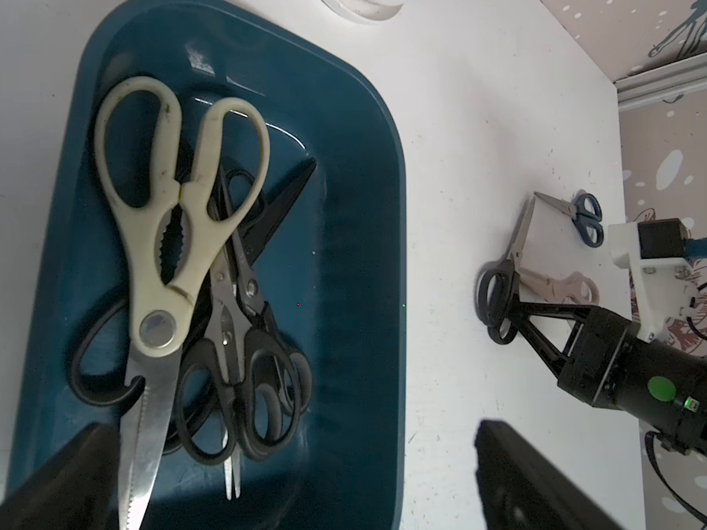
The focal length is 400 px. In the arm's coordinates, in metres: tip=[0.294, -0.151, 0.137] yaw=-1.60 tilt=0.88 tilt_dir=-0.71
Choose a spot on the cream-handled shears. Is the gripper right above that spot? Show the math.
Cream-handled shears: at (161, 257)
Where the gripper would land: (158, 367)
Gap right in the picture ≈ 0.003 m
Gap up in the picture ≈ 0.046 m
Picture right, in the arm's axes = (cos(yaw), sin(yaw)) = (cos(-1.60), sin(-1.60)) = (-0.029, -1.000)
Picture up, in the arm's axes = (-sin(yaw), cos(yaw)) = (1.000, -0.029)
Move = gap right × picture right + gap up × picture up = 0.003 × (-0.029, -1.000) + 0.046 × (1.000, -0.029) = (0.046, -0.004) m
New position = tip + move = (0.294, -0.151) + (0.046, -0.004) = (0.340, -0.155) m
Length of the move = √(0.046² + (-0.004)²) = 0.046 m
Lined up (within 0.02 m)? 0.046 ≥ 0.02, so no
